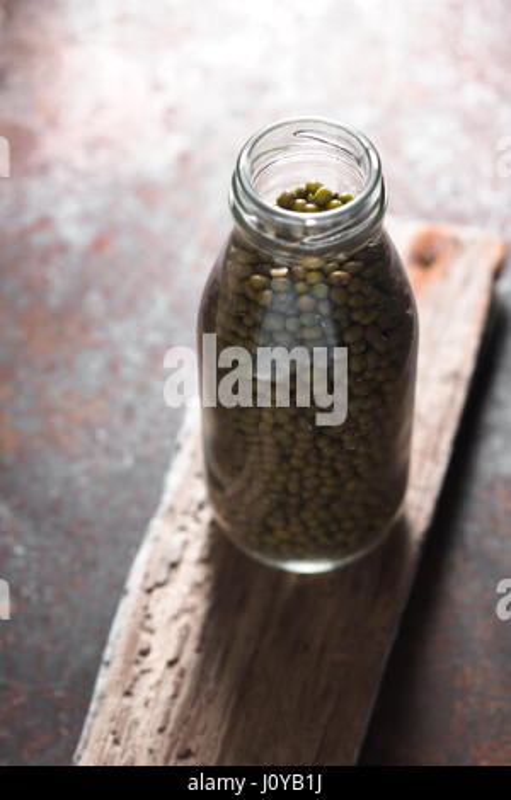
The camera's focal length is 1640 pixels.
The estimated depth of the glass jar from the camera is 0.457 m.
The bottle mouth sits 0.479 m from the camera.
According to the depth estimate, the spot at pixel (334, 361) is 0.463 m from the camera.
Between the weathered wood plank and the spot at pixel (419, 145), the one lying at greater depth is the spot at pixel (419, 145).
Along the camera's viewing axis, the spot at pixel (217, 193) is 0.678 m out.
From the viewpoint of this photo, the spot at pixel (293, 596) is 0.535 m away.
